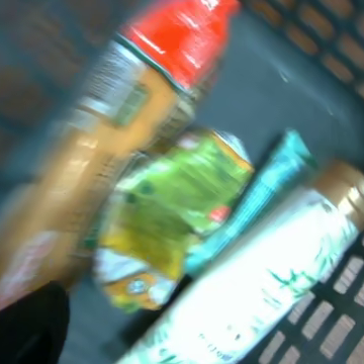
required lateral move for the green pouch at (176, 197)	left
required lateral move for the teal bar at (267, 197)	right
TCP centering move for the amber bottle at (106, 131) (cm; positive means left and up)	[6, 1]
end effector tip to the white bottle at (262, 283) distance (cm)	12
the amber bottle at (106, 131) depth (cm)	19
